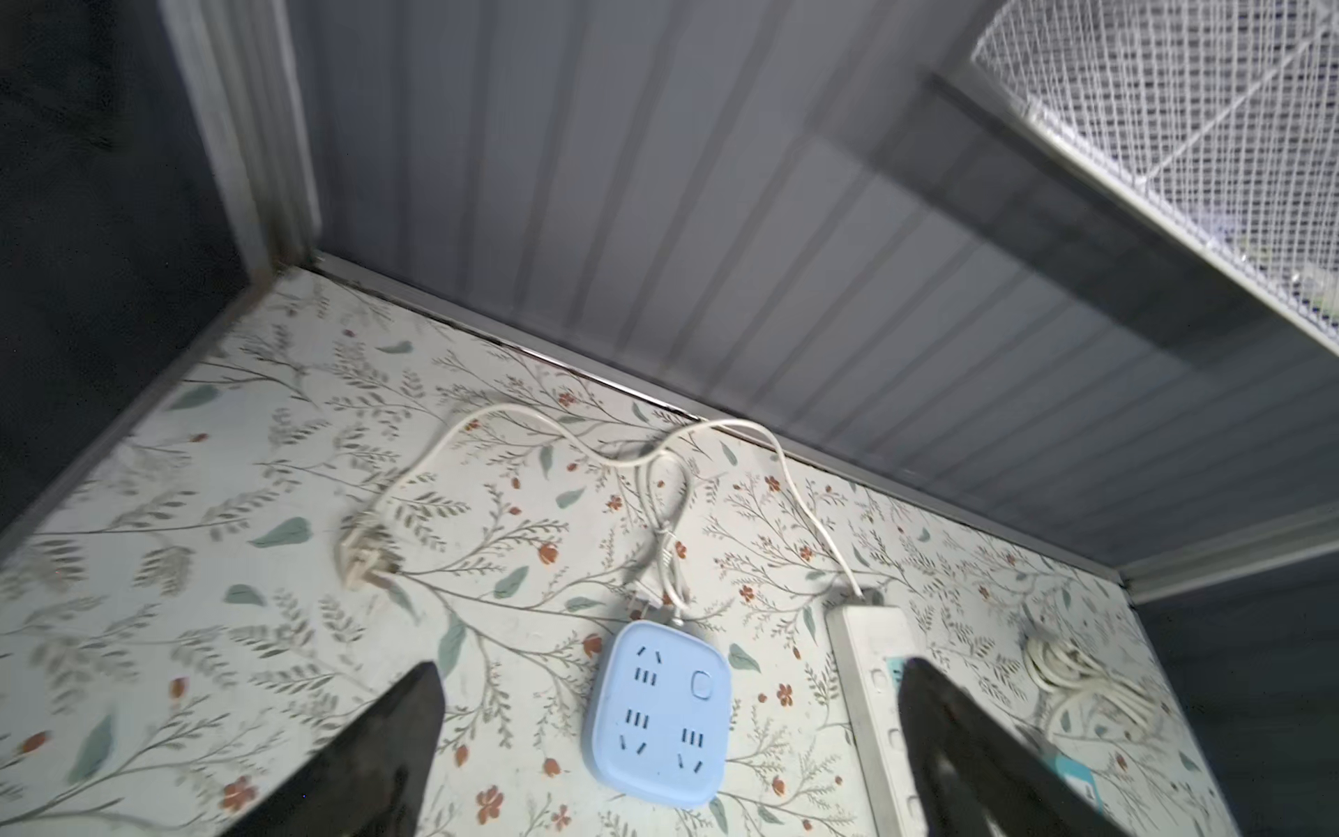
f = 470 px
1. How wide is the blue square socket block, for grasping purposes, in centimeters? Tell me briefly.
That'd be about 10.2 cm.
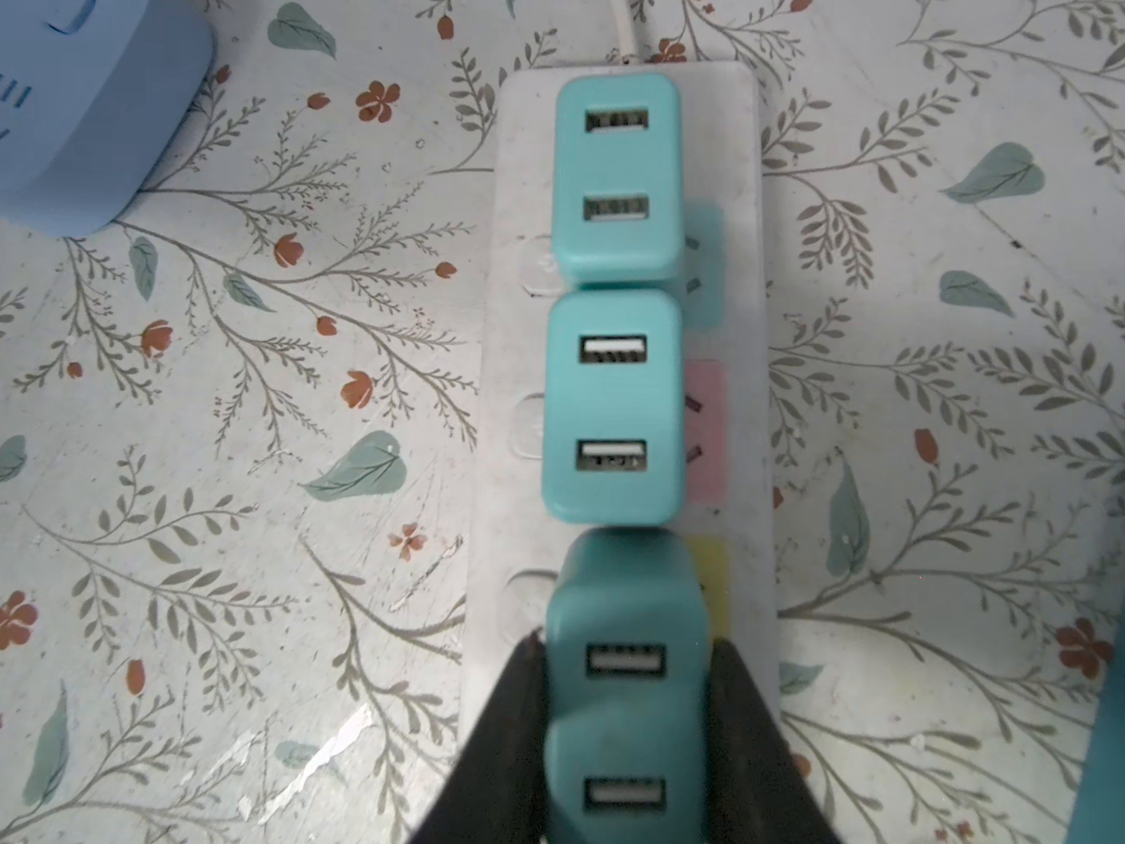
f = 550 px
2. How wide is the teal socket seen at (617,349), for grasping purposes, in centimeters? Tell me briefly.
That'd be about 2.5 cm.
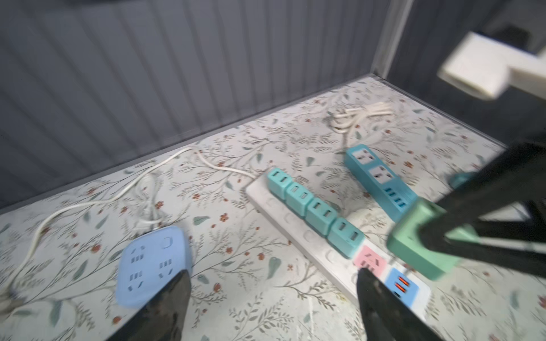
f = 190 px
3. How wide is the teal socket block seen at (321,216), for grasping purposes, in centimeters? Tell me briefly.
That'd be about 3.9 cm.
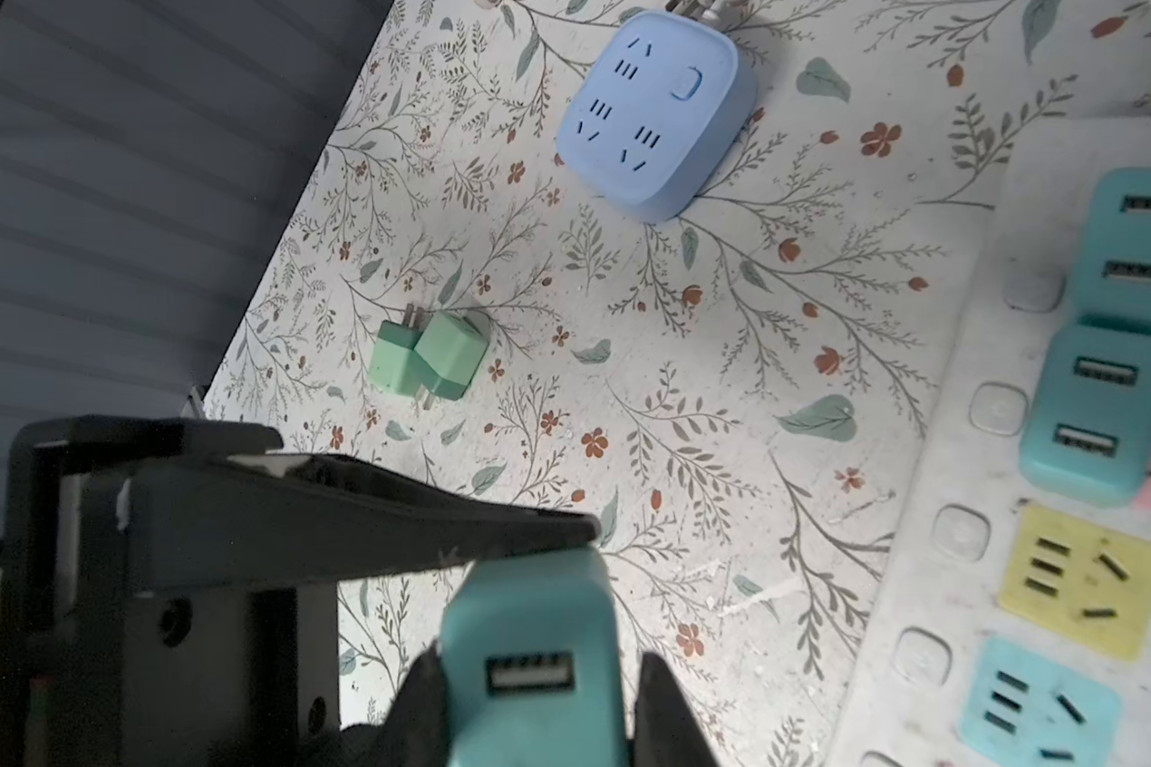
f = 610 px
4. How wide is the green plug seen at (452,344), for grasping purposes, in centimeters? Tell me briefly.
That'd be about 4.5 cm.
